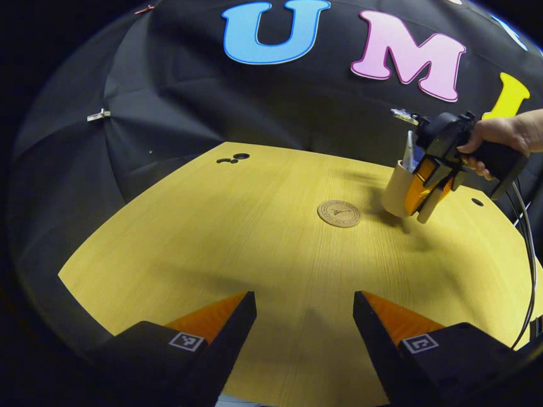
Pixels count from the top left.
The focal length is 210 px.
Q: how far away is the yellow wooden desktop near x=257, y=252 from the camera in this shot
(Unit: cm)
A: 29.7 cm.
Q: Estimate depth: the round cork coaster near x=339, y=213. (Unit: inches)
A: 15.0 in.
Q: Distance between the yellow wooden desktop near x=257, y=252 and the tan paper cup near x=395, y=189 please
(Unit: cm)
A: 26.0 cm.
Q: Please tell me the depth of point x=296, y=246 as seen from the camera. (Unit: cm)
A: 30.9 cm.
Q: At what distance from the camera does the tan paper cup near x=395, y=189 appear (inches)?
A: 11.8 in.
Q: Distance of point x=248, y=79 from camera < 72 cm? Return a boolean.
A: True
